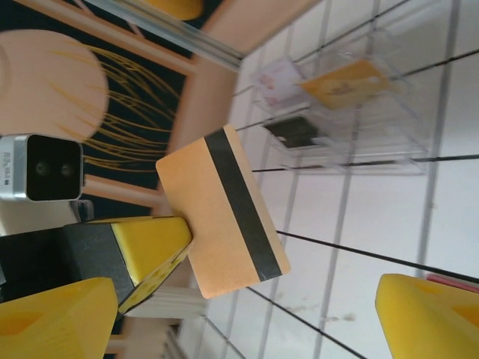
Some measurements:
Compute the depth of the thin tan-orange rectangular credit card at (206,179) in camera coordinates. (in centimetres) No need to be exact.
roughly 17 centimeters
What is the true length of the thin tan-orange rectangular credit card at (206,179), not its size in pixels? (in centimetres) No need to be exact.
roughly 8 centimeters
